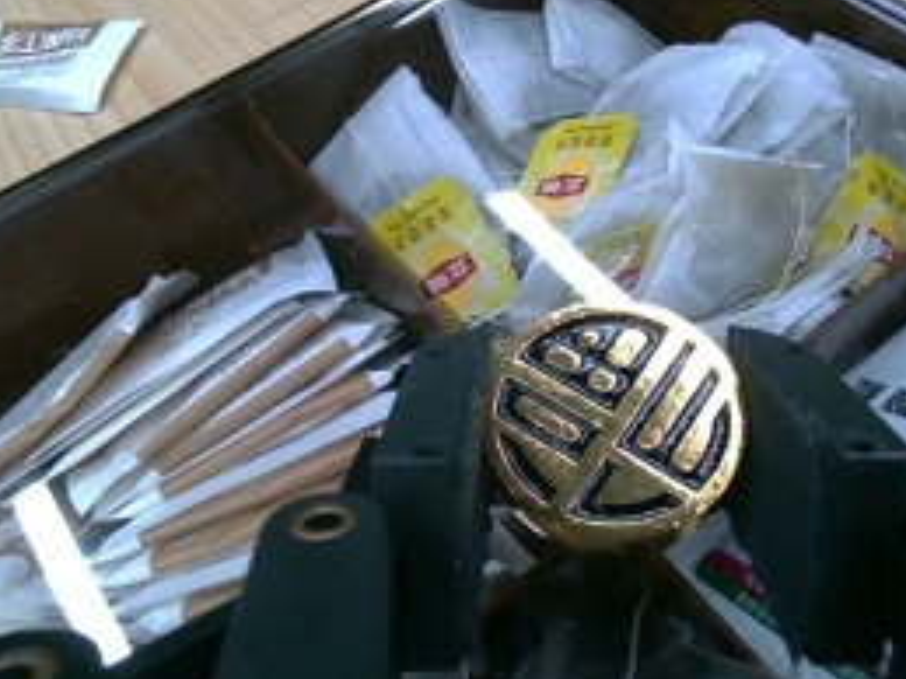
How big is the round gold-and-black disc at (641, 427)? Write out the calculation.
Real span ≈ 2.7 cm
Endpoints: (491, 427), (743, 427)
Span in the image = 743 − 491 = 252 px
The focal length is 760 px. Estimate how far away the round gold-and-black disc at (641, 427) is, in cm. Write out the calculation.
Distance from the camera = focal length × real span ÷ span in the image = 760 × 2.7 ÷ 252 = 8.1 cm
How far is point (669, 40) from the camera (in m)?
0.216
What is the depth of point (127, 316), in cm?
15.0
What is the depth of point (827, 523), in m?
0.069
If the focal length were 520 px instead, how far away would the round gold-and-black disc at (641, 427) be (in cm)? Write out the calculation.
Distance from the camera = focal length × real span ÷ span in the image = 520 × 2.7 ÷ 252 = 5.6 cm
